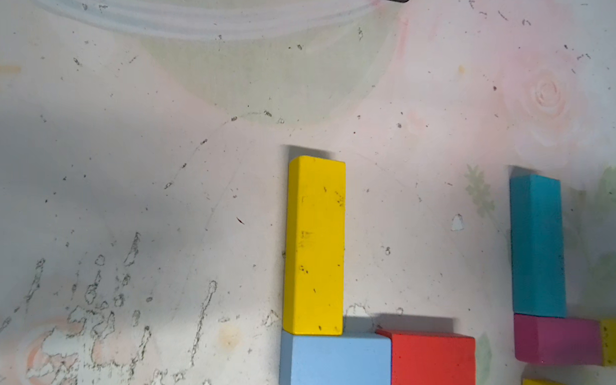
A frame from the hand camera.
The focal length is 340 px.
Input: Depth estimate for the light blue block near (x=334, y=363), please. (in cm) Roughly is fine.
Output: Approximately 18 centimetres
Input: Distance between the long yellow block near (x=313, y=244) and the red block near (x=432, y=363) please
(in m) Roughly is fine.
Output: Approximately 0.10 metres
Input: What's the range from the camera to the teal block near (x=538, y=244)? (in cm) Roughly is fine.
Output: Approximately 26 centimetres
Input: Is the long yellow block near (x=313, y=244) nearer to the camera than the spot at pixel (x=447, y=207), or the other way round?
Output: The long yellow block near (x=313, y=244)
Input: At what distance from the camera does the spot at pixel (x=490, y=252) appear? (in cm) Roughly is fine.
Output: Approximately 26 centimetres
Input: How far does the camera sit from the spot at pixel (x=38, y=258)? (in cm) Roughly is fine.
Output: Approximately 14 centimetres
